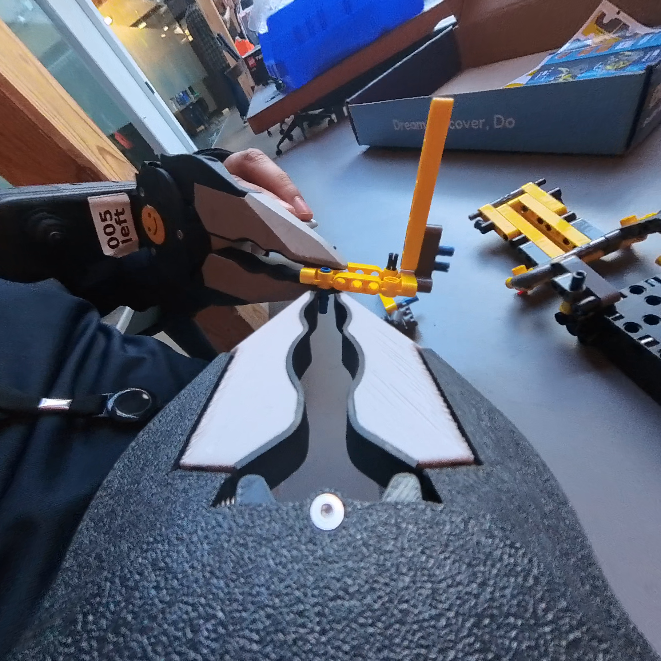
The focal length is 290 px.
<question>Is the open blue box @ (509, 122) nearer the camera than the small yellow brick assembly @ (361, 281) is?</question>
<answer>No.</answer>
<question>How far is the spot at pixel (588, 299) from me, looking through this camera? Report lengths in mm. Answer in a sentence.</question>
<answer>The spot at pixel (588, 299) is at a depth of 138 mm.</answer>
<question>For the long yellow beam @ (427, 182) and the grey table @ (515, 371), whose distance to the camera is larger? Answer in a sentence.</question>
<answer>Between the grey table @ (515, 371) and the long yellow beam @ (427, 182), the one that lies farther from the camera is the grey table.</answer>
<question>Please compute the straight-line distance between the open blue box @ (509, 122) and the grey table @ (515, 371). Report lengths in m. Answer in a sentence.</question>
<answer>distance from the open blue box @ (509, 122) to the grey table @ (515, 371) is roughly 0.238 m</answer>
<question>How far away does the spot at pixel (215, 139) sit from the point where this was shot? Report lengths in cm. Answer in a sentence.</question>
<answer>The spot at pixel (215, 139) appears at a camera distance of 460.5 cm.</answer>
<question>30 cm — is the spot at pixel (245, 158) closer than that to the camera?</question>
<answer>Yes.</answer>
